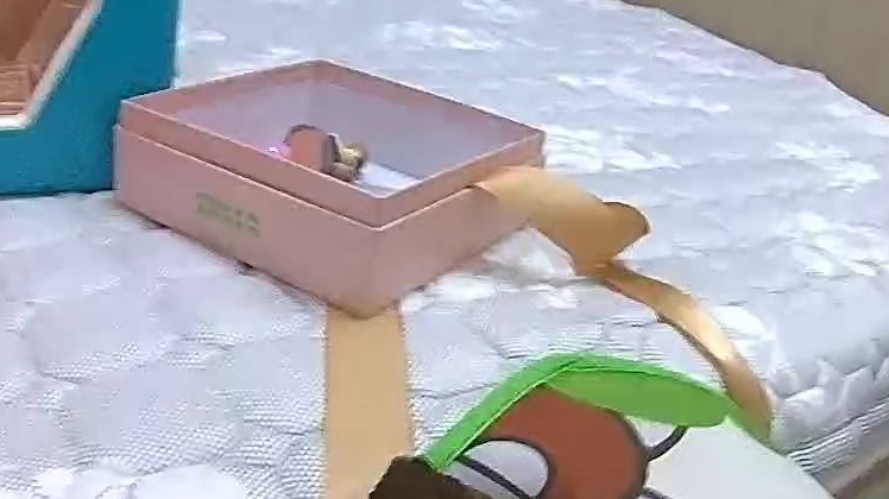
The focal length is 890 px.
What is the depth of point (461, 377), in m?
0.42
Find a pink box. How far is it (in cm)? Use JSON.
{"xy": [197, 170], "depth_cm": 48.1}
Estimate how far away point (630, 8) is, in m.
1.46
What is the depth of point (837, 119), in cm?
104.4
